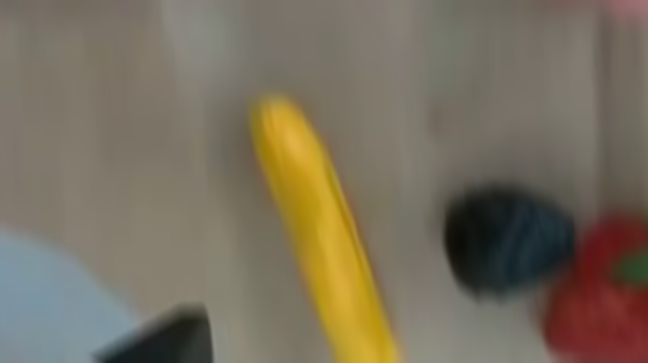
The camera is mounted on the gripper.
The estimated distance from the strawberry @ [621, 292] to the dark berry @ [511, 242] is 0.027 m.
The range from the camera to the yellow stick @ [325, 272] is 0.166 m.
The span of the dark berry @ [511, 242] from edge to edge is 0.028 m.
